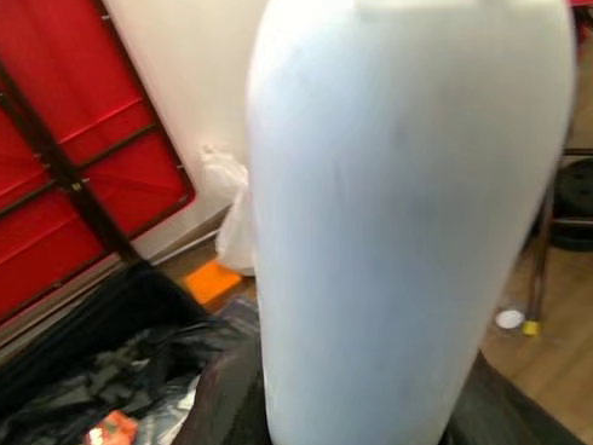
Checking the point at 104,373 against the point at 334,263, the one with less depth is the point at 334,263.
The distance from the point at 334,263 to the point at 131,134 is 42 in.
The direct distance between the point at 144,300 and the point at 173,339 works out to 5 in.
